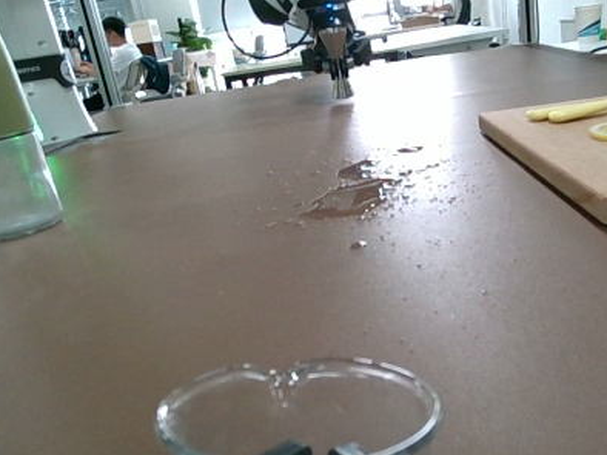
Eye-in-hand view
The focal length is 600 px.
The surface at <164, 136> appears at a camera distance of 100.2 cm.
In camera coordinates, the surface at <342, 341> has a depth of 26.2 cm.
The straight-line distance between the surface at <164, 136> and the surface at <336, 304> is 76.7 cm.
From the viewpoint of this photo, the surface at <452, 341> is 24.3 cm away.
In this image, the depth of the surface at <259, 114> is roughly 106.6 cm.
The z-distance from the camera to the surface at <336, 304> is 29.8 cm.
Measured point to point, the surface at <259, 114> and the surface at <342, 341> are 84.7 cm apart.
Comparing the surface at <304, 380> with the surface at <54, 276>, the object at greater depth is the surface at <54, 276>.
